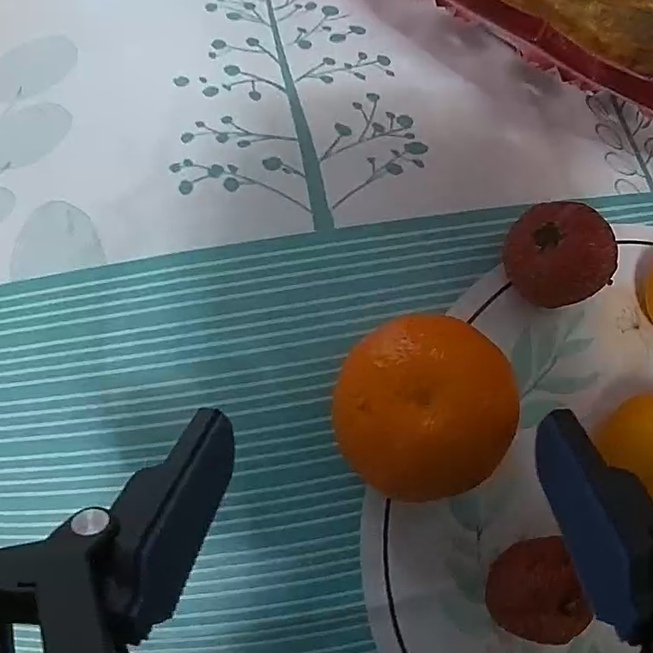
1. Verify: width of the small orange fruit at (426, 396) > 0.09 m? Write 1 for yes and 0 for no.
0
